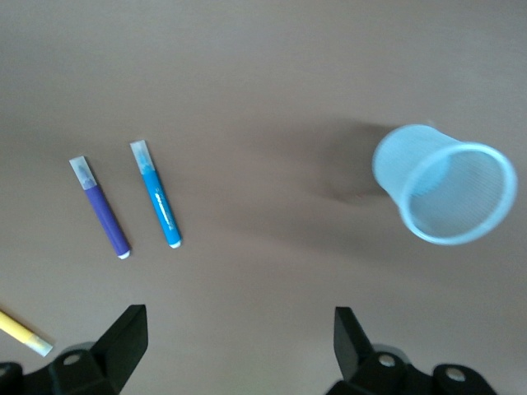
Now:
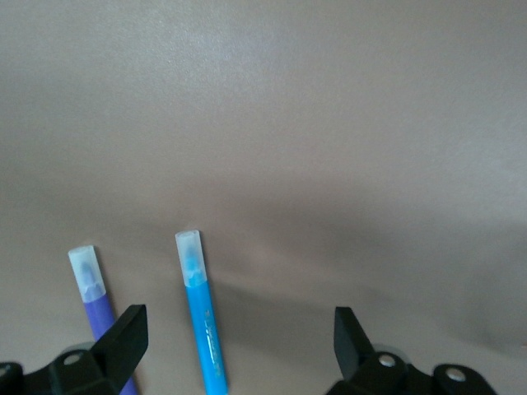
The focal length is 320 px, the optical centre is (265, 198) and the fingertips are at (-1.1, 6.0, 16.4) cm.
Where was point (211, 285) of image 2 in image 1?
[157, 172]
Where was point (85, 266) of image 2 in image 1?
[80, 168]
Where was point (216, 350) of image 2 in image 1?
[168, 213]
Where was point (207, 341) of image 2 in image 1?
[160, 207]
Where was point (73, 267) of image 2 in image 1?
[73, 168]
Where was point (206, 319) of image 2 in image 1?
[157, 193]
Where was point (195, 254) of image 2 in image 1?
[144, 154]
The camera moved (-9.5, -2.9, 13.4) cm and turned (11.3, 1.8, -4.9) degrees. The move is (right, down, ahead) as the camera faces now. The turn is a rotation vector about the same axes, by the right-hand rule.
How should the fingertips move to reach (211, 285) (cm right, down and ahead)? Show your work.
In image 1: (157, 172)
Lens distortion: small
Without the rotation = (157, 172) rotated by (-11.3, -1.8, 4.9) degrees = (146, 226)
Parallax in x = 146 - 211 = -65 px
Pixels from centre = 146 - 265 = -119 px
Depth = (focal length * move right - pixels from centre * move ahead) / parallax = (320 * (-9.5) - (-119) * 13.4) / (-65) = (-3040 - (-1594.6)) / (-65) = -1445.4 / (-65) = 22.2 cm
Right of the camera = (x - centre x) * depth / focal length = (211 - 265) * 22.2 / 320 = -3.7 cm
Down from the camera = (y - centre y) * depth / focal length = (285 - 198) * 22.2 / 320 = 6.0 cm
Offset = (right, down, depth) - fingertips = (-3.7, 6.0, 22.2) - (-1.1, 6.0, 16.4) = (-2.6, 0.0, 5.8) cm
Between the fingers? no
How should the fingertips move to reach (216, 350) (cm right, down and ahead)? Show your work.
In image 1: (168, 213)
Lens distortion: small
Without the rotation = (168, 213) rotated by (-11.3, -1.8, 4.9) degrees = (150, 269)
Parallax in y = 269 - 350 = -81 px
Pixels from centre = 269 - 198 = 71 px
Depth = (focal length * move down - pixels from centre * move ahead) / parallax = (320 * (-2.9) - 71 * 13.4) / (-81) = (-928 - 951.4) / (-81) = -1879.4 / (-81) = 23.2 cm
Right of the camera = (x - centre x) * depth / focal length = (216 - 265) * 23.2 / 320 = -3.6 cm
Down from the camera = (y - centre y) * depth / focal length = (350 - 198) * 23.2 / 320 = 11.0 cm
Offset = (right, down, depth) - fingertips = (-3.6, 11.0, 23.2) - (-1.1, 6.0, 16.4) = (-2.5, 5.0, 6.8) cm
Between the fingers? no
